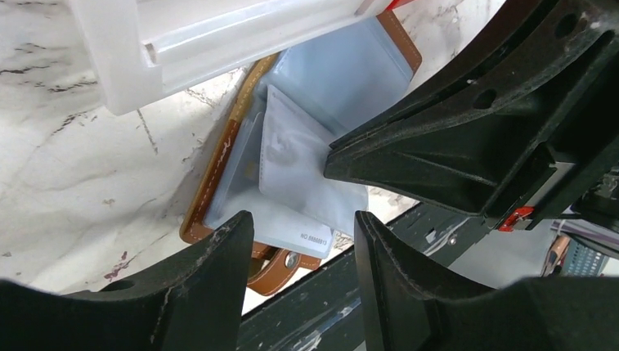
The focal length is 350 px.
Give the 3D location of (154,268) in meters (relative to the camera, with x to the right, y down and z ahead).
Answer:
(-0.038, 0.023, 0.087)

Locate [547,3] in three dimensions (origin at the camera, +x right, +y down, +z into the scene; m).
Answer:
(0.085, -0.061, 0.121)

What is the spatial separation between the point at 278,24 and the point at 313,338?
0.805 feet

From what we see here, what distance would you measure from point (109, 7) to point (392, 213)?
0.260 metres

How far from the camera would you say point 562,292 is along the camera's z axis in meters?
0.033

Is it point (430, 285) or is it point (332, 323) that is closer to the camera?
point (430, 285)

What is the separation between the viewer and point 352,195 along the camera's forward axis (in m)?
0.198

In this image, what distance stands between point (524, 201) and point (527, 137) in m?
0.030

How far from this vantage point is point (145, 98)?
0.106 metres

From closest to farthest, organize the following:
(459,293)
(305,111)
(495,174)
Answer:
(459,293), (495,174), (305,111)

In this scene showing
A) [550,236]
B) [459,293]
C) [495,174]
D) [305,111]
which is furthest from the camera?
[550,236]

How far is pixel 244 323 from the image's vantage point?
0.229 m

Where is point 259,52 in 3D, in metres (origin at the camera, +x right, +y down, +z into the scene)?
(-0.018, -0.044, 0.128)

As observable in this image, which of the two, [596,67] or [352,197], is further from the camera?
[352,197]

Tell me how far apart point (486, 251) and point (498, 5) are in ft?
1.132

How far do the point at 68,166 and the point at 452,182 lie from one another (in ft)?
0.543

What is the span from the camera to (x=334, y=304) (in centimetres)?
28.9

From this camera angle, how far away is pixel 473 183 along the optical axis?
0.168 meters

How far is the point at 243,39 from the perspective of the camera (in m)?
0.116

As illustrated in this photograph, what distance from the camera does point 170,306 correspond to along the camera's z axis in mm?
64

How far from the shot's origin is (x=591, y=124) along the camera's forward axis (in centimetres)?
12.3

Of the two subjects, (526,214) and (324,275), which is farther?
(324,275)
